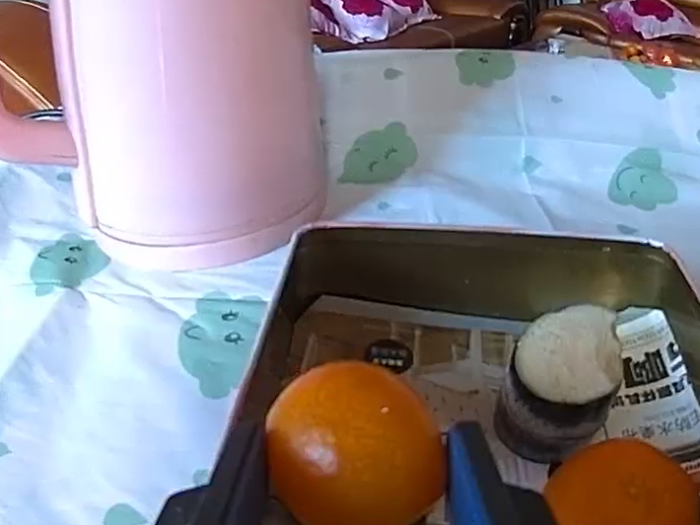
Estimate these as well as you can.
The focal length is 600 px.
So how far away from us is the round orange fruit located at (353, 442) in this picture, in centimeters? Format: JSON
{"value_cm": 10.9}
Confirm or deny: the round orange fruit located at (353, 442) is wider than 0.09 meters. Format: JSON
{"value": false}
